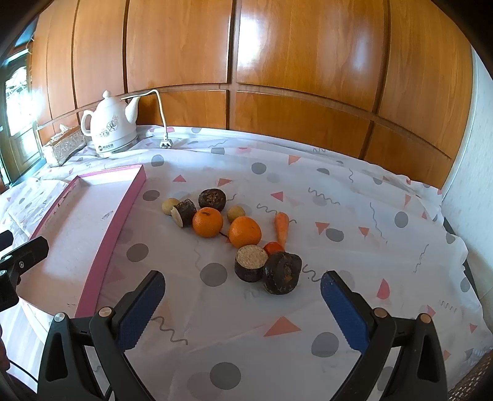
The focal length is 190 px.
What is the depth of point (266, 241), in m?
0.247
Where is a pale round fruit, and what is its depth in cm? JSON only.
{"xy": [235, 212], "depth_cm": 25.9}
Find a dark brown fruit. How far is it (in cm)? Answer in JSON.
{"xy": [211, 198], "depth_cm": 27.2}
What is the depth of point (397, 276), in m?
0.204
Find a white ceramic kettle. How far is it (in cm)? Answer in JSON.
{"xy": [113, 127], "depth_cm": 39.0}
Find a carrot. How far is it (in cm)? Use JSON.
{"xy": [281, 220], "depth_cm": 25.8}
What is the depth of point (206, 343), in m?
0.142
